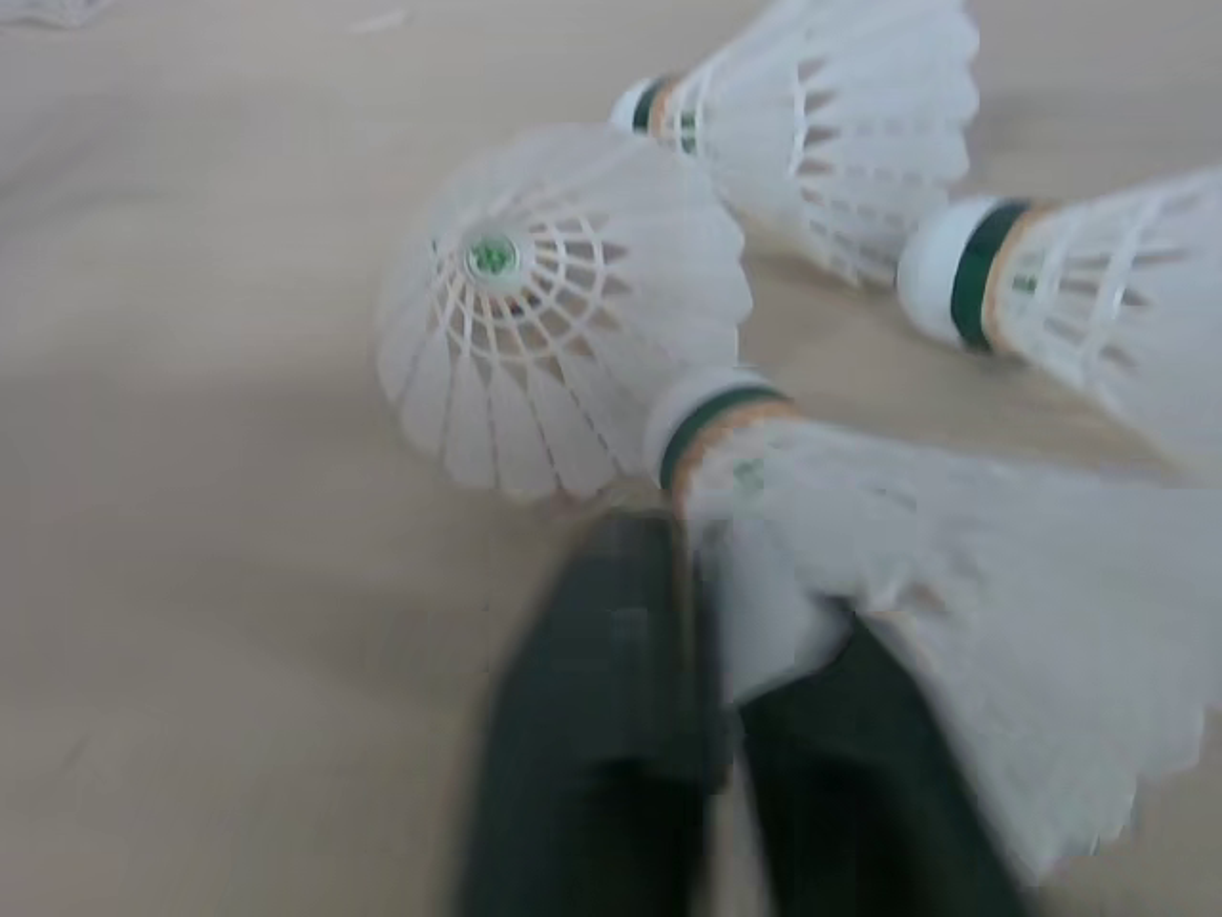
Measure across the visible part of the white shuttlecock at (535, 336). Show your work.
Physical span: about 6.9 cm
Edge pixels: (434, 455), (685, 162)
Span in the image = sqrt((685 - 434)^2 + (455 - 162)^2) = 386 px
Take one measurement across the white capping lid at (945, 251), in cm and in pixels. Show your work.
Physical span: about 2.1 cm
Edge pixels: (922, 329), (960, 201)
Span in the image = sqrt((960 - 922)^2 + (329 - 201)^2) = 134 px
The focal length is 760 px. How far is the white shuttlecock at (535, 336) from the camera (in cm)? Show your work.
Depth = focal length * physical span / span in the image = 760 * 6.9 / 386 = 13.6 cm
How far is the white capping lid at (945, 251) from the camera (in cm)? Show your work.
Depth = focal length * physical span / span in the image = 760 * 2.1 / 134 = 11.9 cm
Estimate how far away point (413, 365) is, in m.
0.139
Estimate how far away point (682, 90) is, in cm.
15.4
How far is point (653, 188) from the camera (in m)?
0.133
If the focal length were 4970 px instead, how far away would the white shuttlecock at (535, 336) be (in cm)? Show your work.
Depth = focal length * physical span / span in the image = 4970 * 6.9 / 386 = 88.8 cm
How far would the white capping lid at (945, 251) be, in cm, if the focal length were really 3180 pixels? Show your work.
Depth = focal length * physical span / span in the image = 3180 * 2.1 / 134 = 49.8 cm
